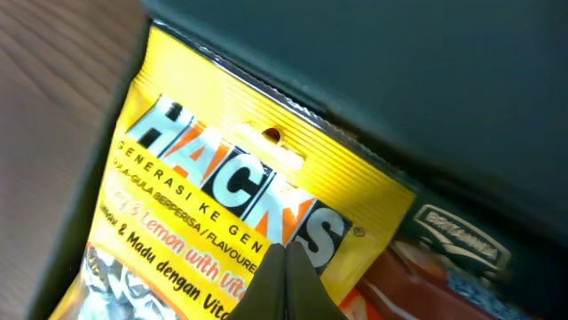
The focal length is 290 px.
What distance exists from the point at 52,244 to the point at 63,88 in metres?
0.120

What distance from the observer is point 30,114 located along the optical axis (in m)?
0.214

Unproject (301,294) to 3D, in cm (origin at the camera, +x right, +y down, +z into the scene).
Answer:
(0.4, 3.0, 6.4)

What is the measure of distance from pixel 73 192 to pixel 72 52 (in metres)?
0.101

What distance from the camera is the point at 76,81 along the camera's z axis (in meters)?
0.202

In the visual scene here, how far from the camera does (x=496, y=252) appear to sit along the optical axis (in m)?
0.116

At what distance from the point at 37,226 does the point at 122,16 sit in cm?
17.3

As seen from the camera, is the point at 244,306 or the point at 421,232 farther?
the point at 421,232

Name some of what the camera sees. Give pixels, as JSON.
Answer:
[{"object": "yellow candy bag", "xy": [222, 200]}]

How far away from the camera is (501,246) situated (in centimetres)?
11.6

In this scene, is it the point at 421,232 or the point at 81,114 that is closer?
the point at 421,232

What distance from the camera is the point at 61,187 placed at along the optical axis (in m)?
0.214

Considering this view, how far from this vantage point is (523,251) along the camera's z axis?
0.379ft

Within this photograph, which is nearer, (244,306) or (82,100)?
(244,306)

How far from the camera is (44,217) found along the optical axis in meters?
0.221

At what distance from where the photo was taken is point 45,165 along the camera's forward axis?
0.708 feet

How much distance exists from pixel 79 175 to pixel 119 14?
117 millimetres

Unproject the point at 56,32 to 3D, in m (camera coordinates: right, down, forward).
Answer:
(-0.159, -0.089, 0.202)
